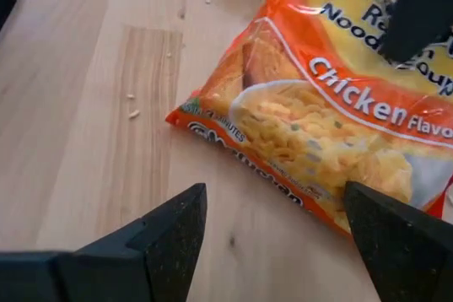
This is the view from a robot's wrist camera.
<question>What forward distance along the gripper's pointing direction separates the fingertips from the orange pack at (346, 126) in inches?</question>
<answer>0.4 inches.</answer>
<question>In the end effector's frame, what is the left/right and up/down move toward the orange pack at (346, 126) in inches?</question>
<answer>1.1 inches to the right; 1.0 inches up.</answer>
